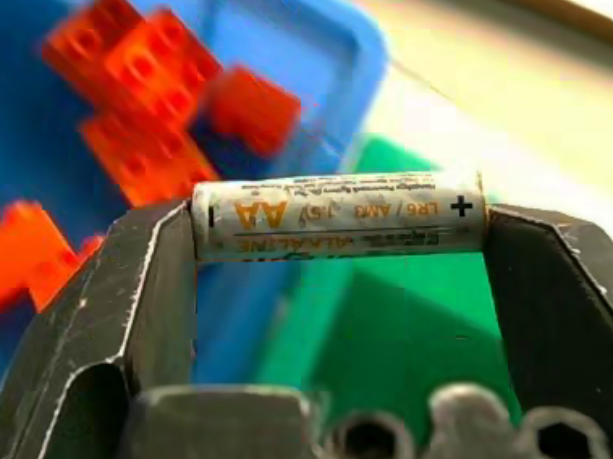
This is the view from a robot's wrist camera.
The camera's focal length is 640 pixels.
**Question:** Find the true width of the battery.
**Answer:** Approx. 0.014 meters.

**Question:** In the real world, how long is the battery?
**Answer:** Approx. 0.048 meters.

